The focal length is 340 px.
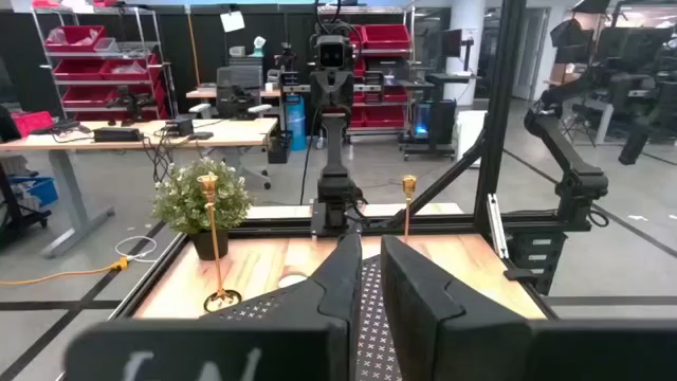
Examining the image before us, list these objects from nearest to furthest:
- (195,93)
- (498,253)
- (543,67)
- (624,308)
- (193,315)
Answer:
(193,315)
(498,253)
(624,308)
(195,93)
(543,67)

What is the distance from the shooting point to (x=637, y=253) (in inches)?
95.52

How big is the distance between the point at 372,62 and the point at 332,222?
4056 mm

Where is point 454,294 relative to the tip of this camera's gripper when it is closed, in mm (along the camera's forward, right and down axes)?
(-42, 12, 1)

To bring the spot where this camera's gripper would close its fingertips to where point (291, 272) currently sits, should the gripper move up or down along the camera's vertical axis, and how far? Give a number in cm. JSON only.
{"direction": "down", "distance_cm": 14.3}

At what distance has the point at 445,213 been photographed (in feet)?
3.07

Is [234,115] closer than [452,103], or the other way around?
[234,115]

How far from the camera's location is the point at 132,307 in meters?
0.60

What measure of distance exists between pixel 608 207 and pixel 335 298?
153.26 inches

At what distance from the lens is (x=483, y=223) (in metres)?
0.84

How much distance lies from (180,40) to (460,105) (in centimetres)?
367.8

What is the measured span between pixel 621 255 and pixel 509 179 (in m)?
1.34

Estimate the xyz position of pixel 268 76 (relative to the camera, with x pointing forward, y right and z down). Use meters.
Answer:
(3.981, -0.852, -1.367)

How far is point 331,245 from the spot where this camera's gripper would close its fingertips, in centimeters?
70.5

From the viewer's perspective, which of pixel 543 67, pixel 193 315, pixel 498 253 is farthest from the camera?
pixel 543 67

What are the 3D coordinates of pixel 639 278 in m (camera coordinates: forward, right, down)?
(2.156, 1.898, 0.539)

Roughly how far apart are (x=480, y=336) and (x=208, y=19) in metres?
4.77

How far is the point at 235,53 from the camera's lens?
3.98 metres

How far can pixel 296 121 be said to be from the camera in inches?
163.32

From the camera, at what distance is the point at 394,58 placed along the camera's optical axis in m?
4.46

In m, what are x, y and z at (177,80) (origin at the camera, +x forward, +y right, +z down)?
(4.244, -2.047, -1.412)

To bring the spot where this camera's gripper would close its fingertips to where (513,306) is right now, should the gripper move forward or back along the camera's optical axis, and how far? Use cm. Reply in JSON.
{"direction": "forward", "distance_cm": 50.4}

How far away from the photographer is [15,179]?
2795 millimetres

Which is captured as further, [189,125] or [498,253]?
[189,125]

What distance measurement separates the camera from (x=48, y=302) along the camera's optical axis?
1949 mm

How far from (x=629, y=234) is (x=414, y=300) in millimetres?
3444
